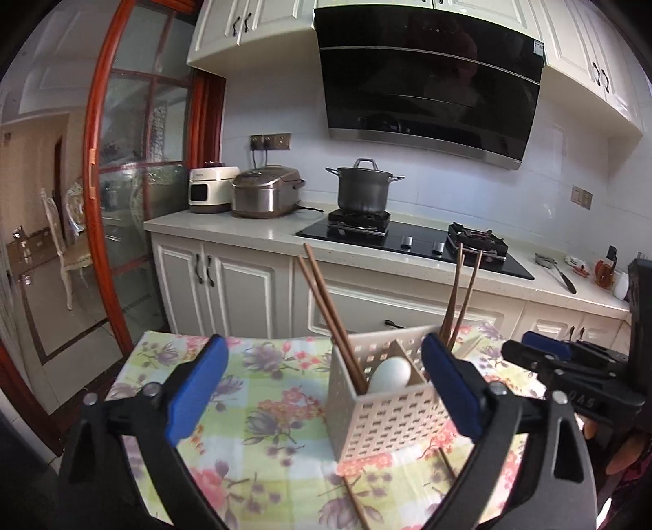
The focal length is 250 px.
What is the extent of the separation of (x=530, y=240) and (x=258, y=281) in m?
1.313

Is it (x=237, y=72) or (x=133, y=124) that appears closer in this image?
(x=133, y=124)

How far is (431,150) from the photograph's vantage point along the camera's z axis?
1010 mm

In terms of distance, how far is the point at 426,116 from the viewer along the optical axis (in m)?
0.835

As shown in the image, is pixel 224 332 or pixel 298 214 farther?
pixel 298 214

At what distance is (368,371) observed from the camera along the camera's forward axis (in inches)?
10.72

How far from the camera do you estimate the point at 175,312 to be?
1102 millimetres

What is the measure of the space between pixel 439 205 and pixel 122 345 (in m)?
1.792

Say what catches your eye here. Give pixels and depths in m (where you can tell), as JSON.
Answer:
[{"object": "white perforated utensil basket", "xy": [391, 420], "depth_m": 0.208}, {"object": "pot", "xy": [363, 188], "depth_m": 0.834}, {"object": "ladle", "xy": [558, 269]}, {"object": "red-framed glass door", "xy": [106, 204]}, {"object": "white spoon", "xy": [390, 374], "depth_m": 0.211}, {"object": "table", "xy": [261, 408], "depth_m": 0.309}]

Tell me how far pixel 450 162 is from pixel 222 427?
1.255 meters

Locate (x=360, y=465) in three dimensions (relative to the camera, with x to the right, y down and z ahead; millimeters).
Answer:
(43, 239, 234)

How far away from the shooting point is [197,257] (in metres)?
0.906

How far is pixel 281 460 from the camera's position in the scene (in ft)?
0.770

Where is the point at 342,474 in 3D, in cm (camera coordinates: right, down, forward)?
(2.1, 24.3, 22.2)

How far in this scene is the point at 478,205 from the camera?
1024mm

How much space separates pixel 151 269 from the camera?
120.5 centimetres

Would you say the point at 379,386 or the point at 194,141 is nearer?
the point at 379,386

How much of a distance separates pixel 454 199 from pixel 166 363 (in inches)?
48.98
